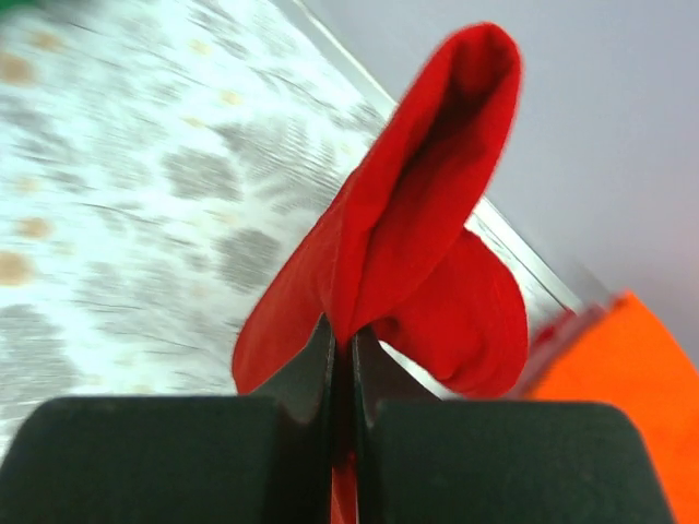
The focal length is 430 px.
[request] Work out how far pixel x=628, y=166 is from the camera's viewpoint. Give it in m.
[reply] Approximately 0.340m.
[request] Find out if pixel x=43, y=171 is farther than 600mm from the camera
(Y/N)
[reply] N.
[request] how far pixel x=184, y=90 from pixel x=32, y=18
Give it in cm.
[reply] Approximately 14.1cm.
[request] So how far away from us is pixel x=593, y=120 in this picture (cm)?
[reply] Approximately 33.4cm.
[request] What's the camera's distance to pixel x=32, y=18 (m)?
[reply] Approximately 0.385m.
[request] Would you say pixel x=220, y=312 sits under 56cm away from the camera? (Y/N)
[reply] Y.
